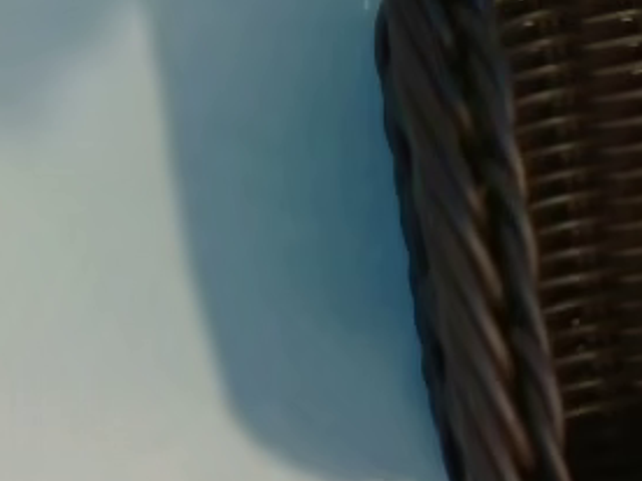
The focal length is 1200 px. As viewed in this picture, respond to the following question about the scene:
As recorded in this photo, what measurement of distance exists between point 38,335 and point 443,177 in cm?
8.6

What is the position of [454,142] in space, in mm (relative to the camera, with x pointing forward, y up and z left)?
(150, 12, -17)

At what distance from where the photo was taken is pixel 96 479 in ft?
0.68

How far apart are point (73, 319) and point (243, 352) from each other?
0.099 feet

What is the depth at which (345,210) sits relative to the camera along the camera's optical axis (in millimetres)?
220

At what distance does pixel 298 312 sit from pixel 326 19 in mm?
54

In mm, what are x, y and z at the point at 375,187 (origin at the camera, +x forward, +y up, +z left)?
(222, 10, -10)

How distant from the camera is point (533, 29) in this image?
21.7 cm

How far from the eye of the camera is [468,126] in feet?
0.49

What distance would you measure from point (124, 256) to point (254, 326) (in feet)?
0.09

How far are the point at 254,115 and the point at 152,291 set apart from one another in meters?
0.04

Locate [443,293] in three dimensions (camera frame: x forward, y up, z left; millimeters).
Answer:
(154, -7, -15)

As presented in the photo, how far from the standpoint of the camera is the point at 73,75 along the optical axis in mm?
207

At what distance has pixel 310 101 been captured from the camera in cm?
21.8

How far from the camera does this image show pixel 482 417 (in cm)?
15.0

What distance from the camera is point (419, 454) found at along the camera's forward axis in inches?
8.82

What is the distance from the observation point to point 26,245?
204mm
